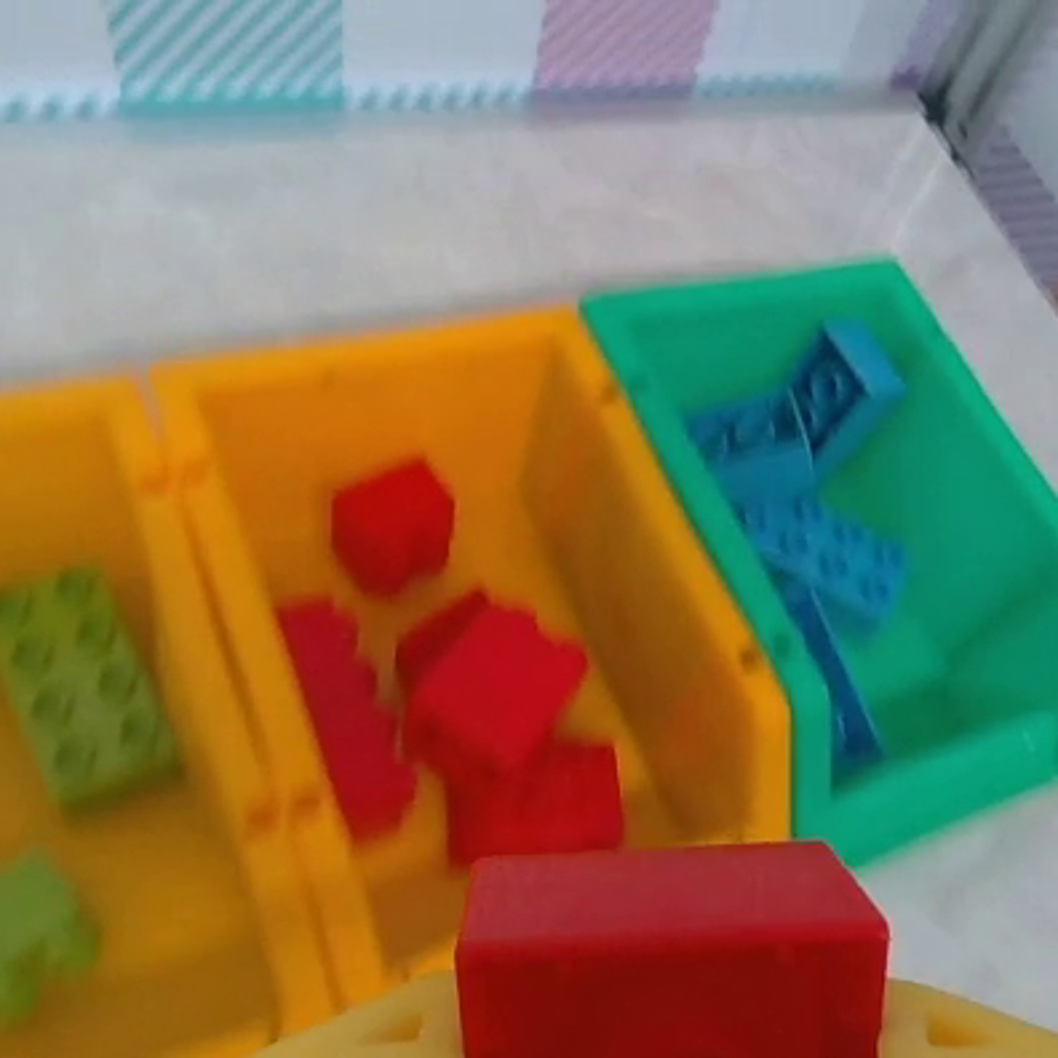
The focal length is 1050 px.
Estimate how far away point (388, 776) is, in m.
0.273
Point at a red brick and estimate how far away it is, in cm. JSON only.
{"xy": [666, 1045], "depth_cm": 6.7}
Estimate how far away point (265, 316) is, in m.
0.373
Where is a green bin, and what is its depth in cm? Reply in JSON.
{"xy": [1005, 575], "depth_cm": 34.3}
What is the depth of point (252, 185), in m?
0.399
